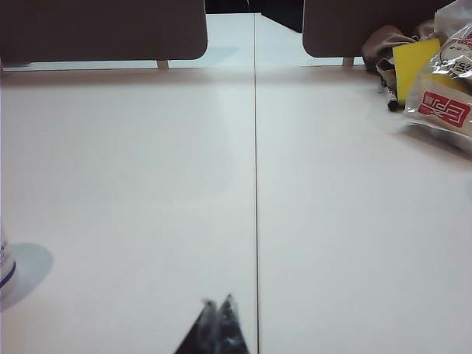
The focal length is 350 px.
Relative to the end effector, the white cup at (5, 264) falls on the left.
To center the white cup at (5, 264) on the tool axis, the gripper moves 18.5 cm to the left and 12.6 cm down.
